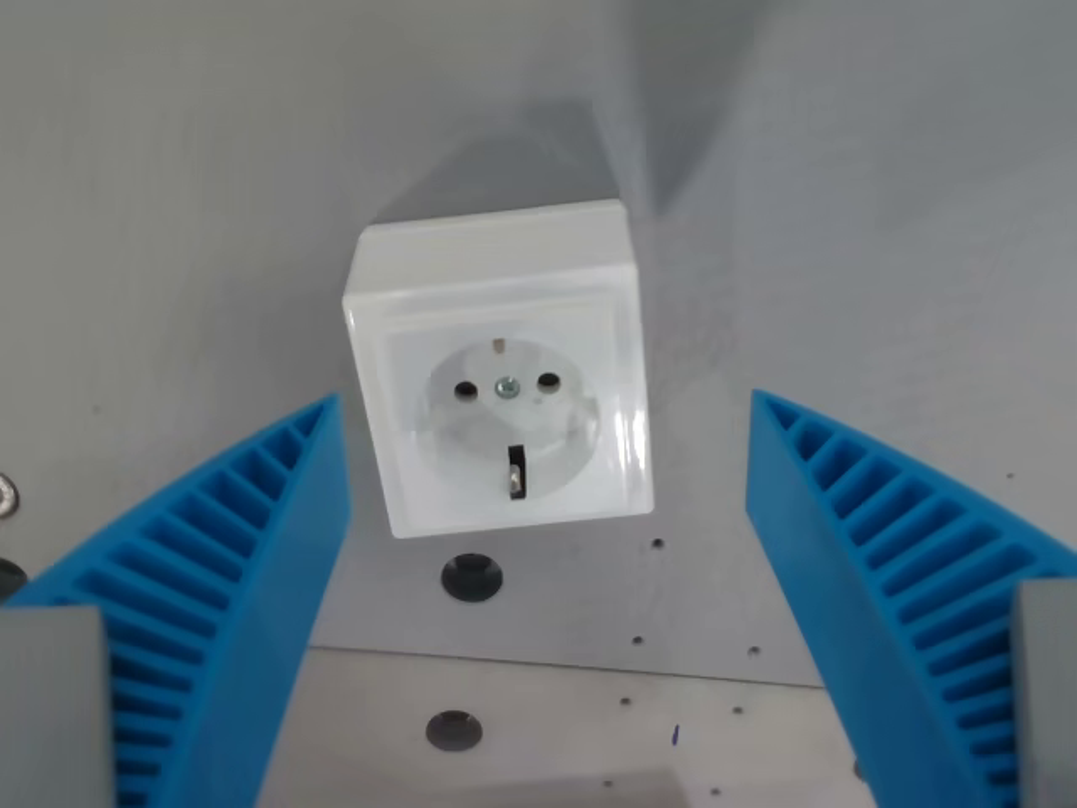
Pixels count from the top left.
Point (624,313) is 47 millimeters above the table.
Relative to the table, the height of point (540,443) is 36 millimeters.
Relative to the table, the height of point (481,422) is 34 millimeters.
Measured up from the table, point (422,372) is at 49 millimeters.
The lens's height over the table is 239 millimeters.
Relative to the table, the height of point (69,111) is 0 millimeters.
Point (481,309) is 49 millimeters above the table.
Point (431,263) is 32 millimeters above the table.
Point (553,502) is 49 millimeters above the table.
